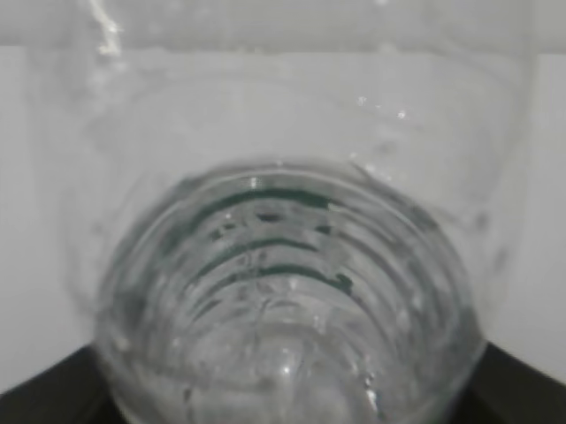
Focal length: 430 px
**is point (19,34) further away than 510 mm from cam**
No.

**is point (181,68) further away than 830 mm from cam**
No.

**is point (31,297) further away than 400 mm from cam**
No.

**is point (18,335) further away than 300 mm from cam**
No.

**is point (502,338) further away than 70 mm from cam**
Yes.

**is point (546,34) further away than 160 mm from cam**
Yes.

